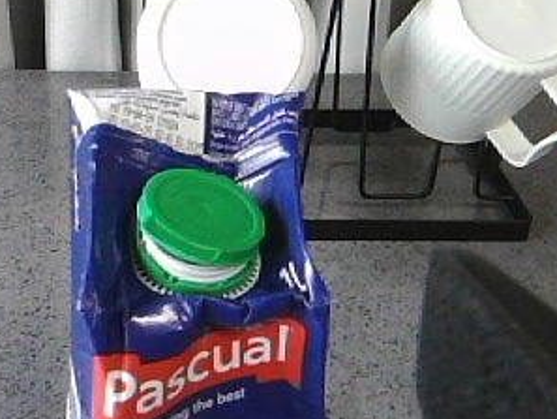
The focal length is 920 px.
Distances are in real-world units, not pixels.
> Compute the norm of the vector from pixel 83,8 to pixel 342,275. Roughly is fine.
29 centimetres
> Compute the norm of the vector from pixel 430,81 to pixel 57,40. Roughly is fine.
31 centimetres
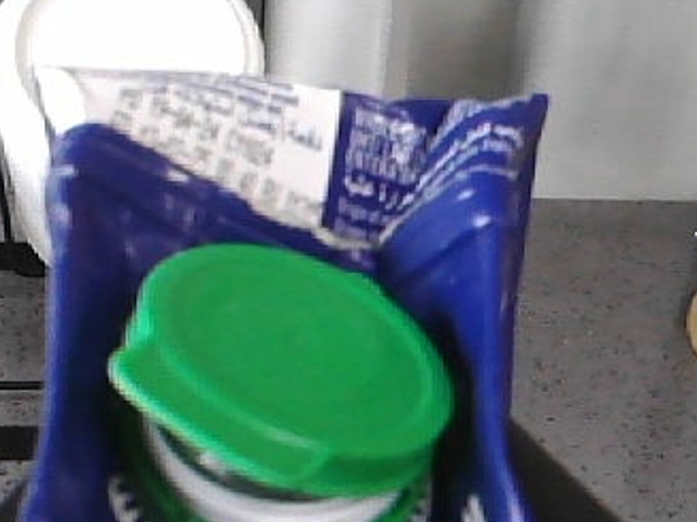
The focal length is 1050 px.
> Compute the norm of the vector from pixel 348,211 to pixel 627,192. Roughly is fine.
47 centimetres
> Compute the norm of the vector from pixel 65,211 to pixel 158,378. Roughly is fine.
3 centimetres
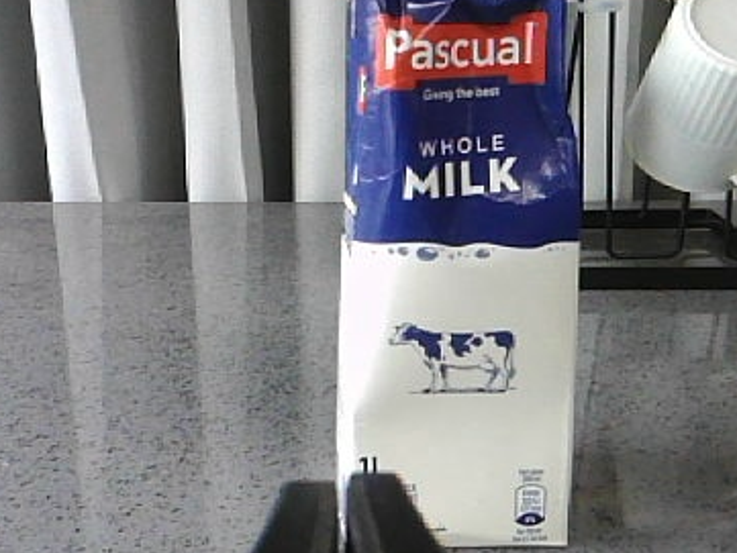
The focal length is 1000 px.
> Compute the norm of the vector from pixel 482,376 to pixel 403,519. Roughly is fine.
21 centimetres
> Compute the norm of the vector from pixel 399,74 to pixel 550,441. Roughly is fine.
12 centimetres
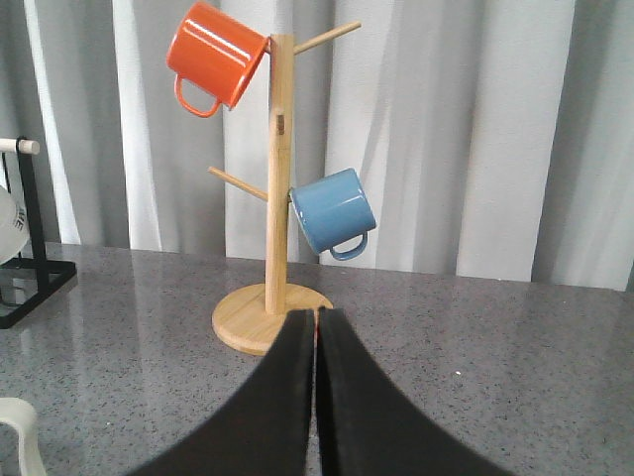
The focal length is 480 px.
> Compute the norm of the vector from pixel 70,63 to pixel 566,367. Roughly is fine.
67 centimetres
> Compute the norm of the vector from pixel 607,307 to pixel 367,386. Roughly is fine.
62 centimetres
